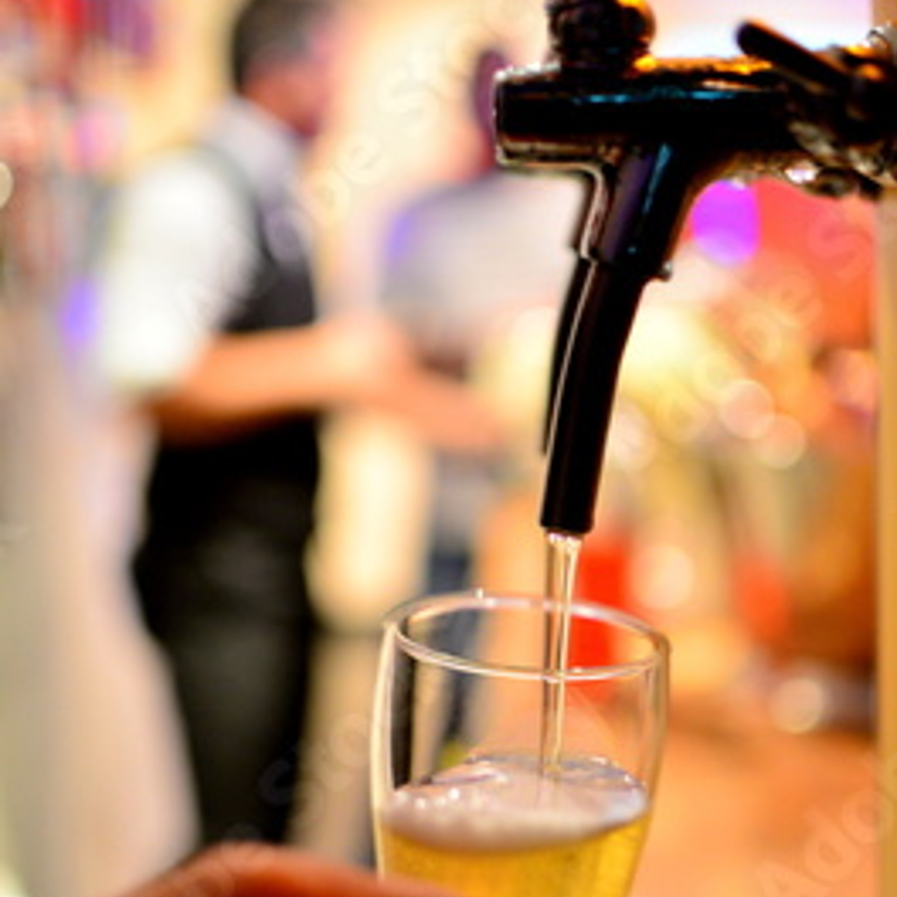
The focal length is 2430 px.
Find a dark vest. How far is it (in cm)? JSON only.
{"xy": [246, 473], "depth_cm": 308.1}
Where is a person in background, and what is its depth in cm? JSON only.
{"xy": [246, 402], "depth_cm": 298.8}
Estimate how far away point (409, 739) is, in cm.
109.7
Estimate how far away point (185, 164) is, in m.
2.978
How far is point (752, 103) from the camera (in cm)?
96.7
